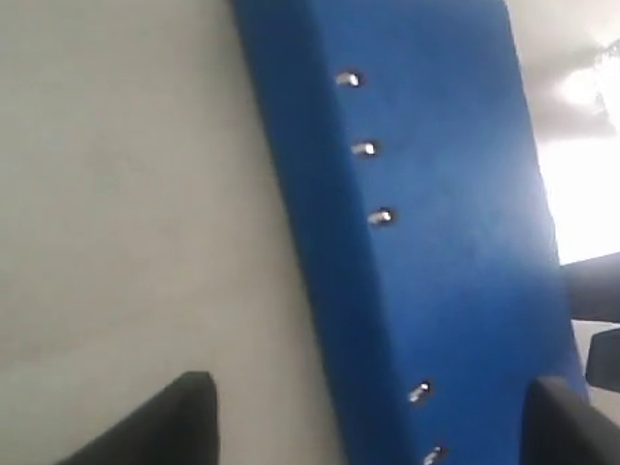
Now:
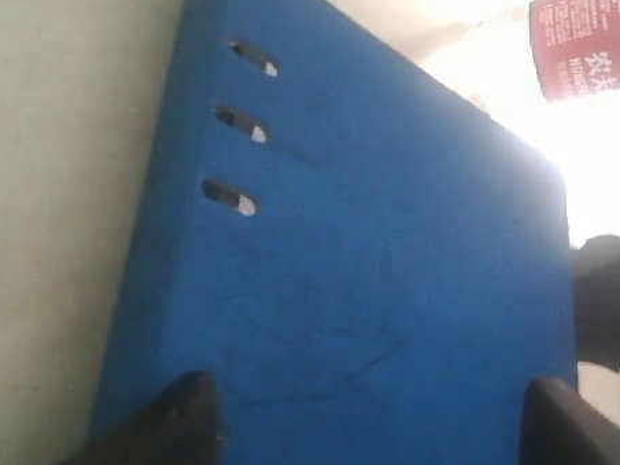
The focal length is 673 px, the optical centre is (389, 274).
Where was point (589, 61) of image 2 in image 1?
out of view
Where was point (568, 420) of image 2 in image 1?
on the gripper
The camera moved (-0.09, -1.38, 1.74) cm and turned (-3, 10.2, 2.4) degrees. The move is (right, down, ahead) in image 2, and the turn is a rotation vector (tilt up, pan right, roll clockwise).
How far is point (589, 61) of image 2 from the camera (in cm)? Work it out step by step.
Match in image 1: out of view, so can't triangulate
Depth ≈ 38.4 cm
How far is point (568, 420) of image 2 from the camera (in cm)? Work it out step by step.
Match in image 1: it moves with the camera, so can't triangulate
Depth ≈ 10.3 cm
